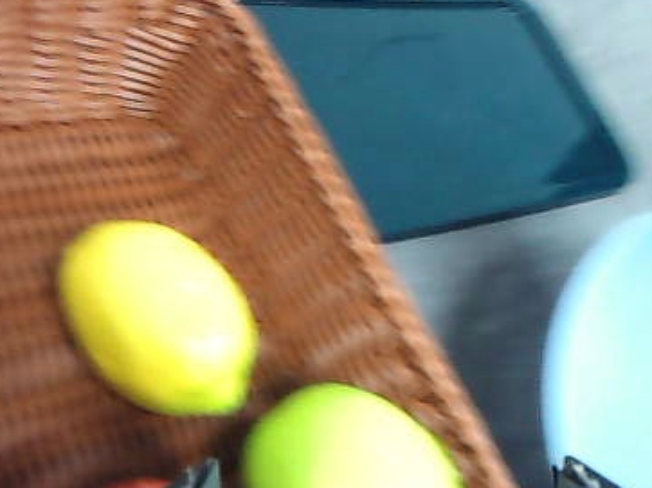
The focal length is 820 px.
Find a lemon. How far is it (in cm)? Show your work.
Position in the image: (157, 316)
Edges: (78, 237), (243, 403)
Apparent size = √((243 - 78)² + (403 - 237)²) = 234 px
True size ≈ 8.3 cm
Distance = focal length × true size / apparent size = 820 × 8.3 / 234 = 29.1 cm
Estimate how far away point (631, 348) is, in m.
0.42
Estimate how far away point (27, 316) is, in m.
0.31
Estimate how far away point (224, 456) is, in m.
0.32
